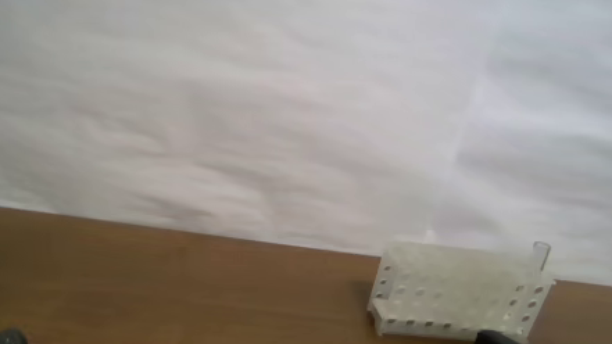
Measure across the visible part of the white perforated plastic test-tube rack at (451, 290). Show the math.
Physical size: about 19.1 cm
Opposite edges: (372, 290), (547, 292)
Size in pixels = sqrt((547 - 372)^2 + (292 - 290)^2) = 175 px
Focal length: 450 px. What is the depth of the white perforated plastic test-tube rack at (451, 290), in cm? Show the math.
Distance = focal length * physical size / size in pixels = 450 * 19.1 / 175 = 49.1 cm
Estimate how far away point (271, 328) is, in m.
0.49
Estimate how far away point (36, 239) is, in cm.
59.2
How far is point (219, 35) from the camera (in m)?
0.56
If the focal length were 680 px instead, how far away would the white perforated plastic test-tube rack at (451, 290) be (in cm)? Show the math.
Distance = focal length * physical size / size in pixels = 680 * 19.1 / 175 = 74.2 cm
